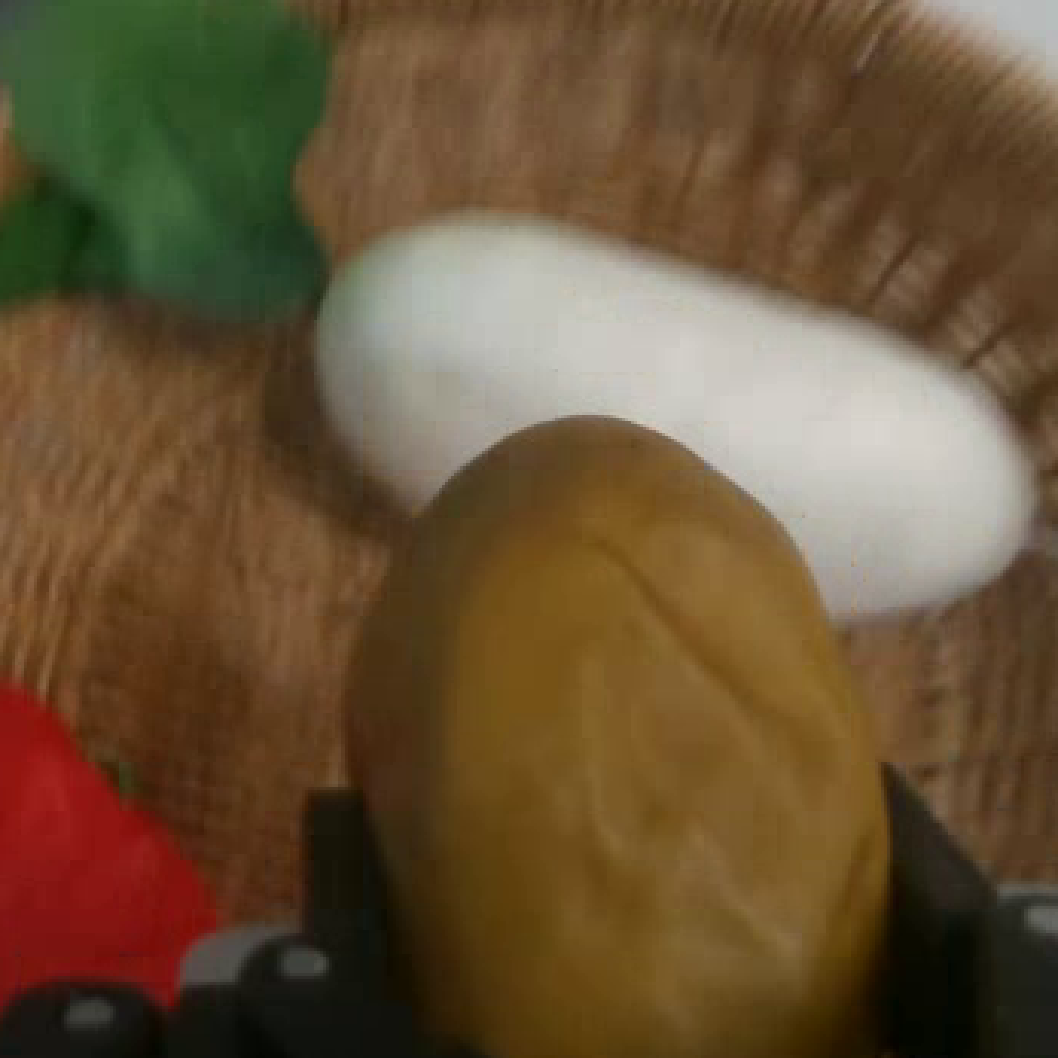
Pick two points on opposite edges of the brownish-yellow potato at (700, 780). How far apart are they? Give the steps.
Actual size ≈ 4.3 cm
Edge pixels: (387, 865), (870, 735)
Size in pixels = sqrt((870 - 387)^2 + (865 - 735)^2) = 500 px
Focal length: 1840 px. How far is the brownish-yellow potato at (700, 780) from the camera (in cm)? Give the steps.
Depth = focal length * actual size / size in pixels = 1840 * 4.3 / 500 = 15.8 cm
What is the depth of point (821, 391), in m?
0.318
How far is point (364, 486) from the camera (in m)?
0.367
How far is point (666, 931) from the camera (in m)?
0.144
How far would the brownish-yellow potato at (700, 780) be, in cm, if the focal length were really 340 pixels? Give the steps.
Depth = focal length * actual size / size in pixels = 340 * 4.3 / 500 = 2.9 cm
